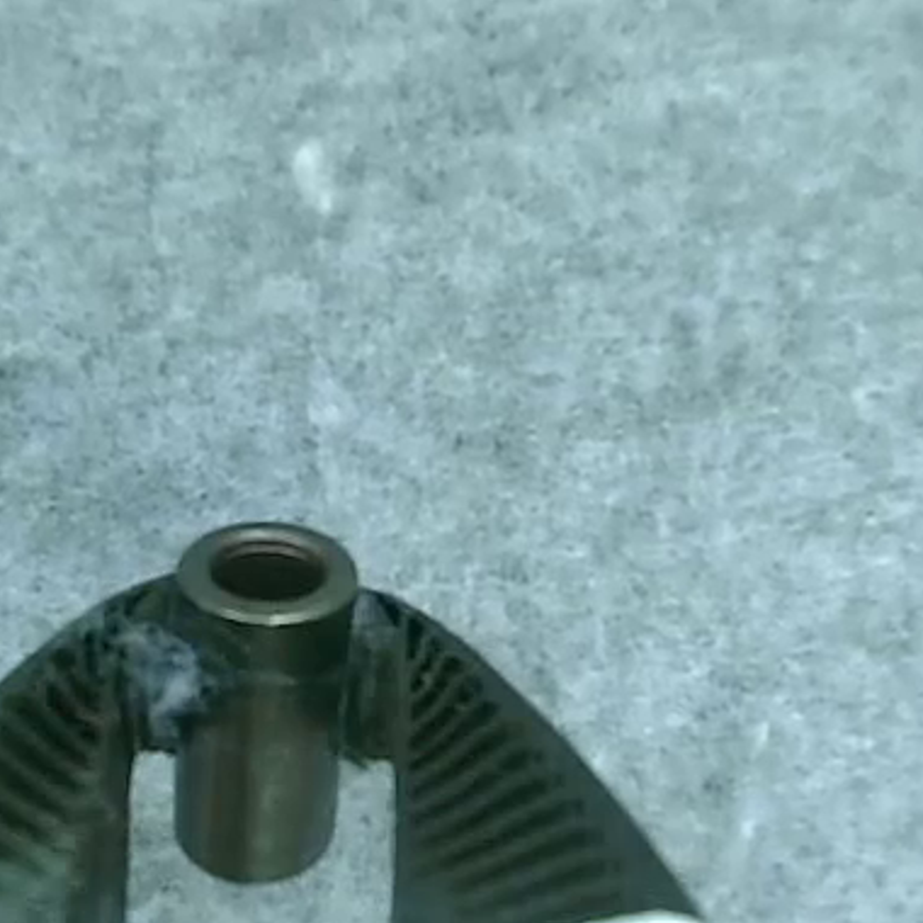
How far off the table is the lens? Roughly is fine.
145 mm

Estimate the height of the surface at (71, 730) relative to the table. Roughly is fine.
51 mm

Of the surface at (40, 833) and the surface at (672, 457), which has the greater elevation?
the surface at (40, 833)

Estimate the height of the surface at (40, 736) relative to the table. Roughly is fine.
53 mm

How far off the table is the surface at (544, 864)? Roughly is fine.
64 mm

